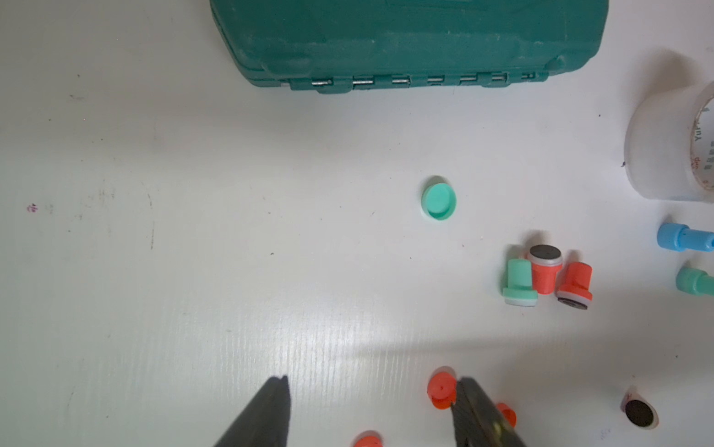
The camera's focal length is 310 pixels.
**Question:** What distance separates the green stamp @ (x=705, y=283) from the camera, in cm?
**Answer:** 30

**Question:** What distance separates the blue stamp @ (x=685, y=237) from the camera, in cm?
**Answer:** 28

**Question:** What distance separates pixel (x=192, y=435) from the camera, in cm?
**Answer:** 21

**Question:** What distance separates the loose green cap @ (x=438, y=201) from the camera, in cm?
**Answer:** 23

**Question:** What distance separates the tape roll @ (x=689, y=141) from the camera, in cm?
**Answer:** 24

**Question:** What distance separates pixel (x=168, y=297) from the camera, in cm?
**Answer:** 20

